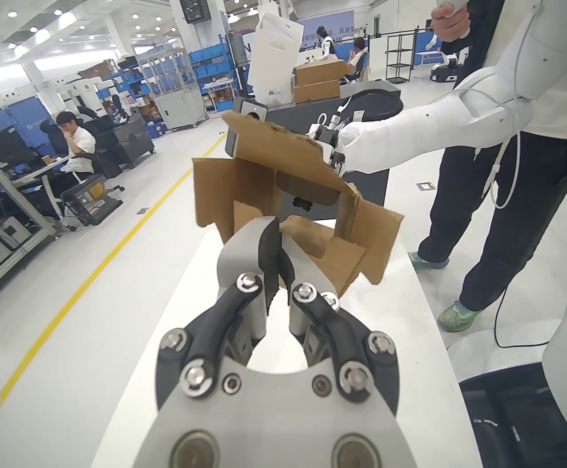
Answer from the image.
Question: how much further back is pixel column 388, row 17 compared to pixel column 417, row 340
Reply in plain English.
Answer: 4.20 m.

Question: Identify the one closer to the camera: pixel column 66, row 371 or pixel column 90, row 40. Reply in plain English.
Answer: It's pixel column 66, row 371.

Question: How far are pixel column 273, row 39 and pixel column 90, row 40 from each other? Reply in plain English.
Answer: Somewhere around 7.16 m.

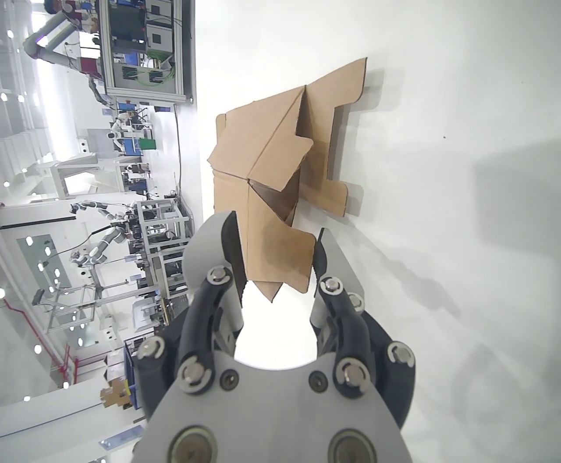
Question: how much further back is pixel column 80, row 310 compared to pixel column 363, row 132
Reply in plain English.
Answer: 3.30 m.

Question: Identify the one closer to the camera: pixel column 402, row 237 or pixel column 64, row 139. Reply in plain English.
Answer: It's pixel column 402, row 237.

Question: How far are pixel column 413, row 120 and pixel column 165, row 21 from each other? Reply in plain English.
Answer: Somewhere around 3.11 m.

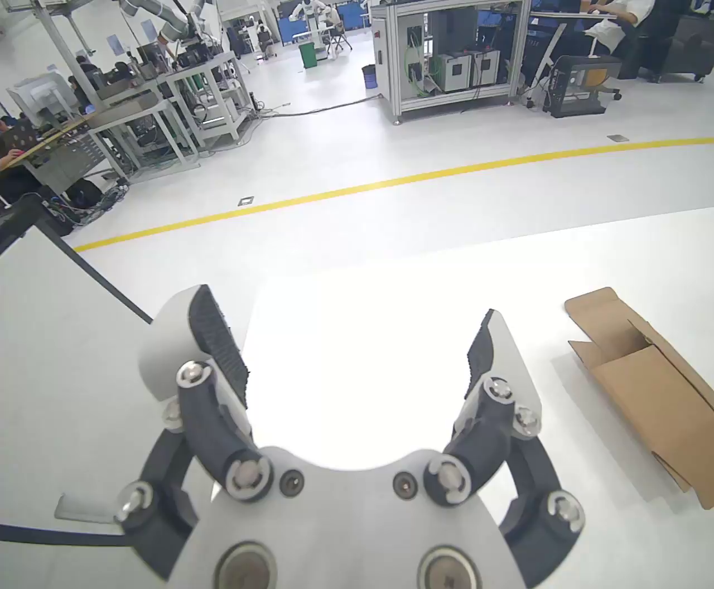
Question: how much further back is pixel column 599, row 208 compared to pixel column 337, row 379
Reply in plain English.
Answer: 1.05 m.

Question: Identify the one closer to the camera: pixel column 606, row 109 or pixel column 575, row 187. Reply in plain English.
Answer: It's pixel column 575, row 187.

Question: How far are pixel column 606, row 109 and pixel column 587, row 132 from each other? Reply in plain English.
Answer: Somewhere around 0.67 m.

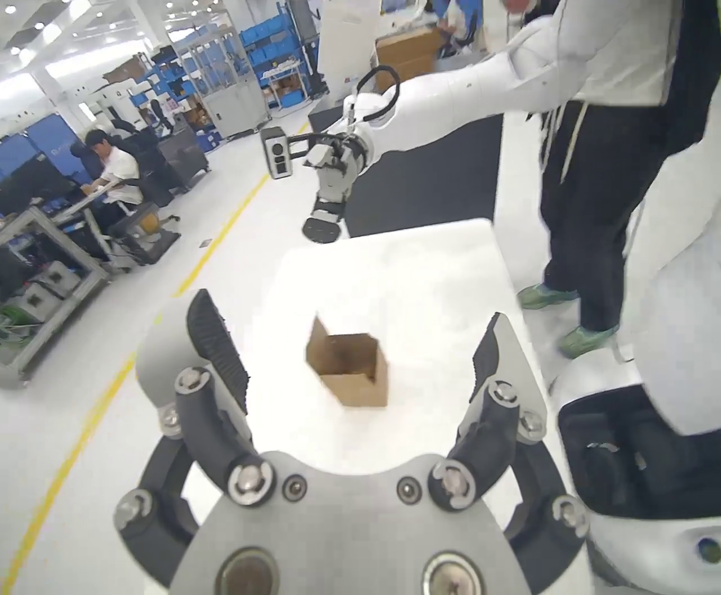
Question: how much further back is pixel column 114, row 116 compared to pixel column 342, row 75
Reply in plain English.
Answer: 2.18 m.

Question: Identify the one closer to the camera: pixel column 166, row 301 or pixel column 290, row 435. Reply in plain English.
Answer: It's pixel column 290, row 435.

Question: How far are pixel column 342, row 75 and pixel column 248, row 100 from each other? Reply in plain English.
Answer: Somewhere around 4.94 m.

